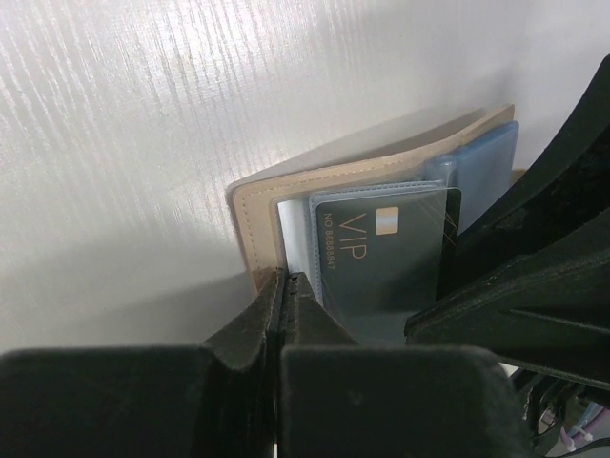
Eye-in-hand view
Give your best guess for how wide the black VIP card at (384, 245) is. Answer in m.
roughly 0.053 meters

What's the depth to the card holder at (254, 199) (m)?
About 0.134 meters from the camera.

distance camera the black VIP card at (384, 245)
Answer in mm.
Maybe 141 millimeters.

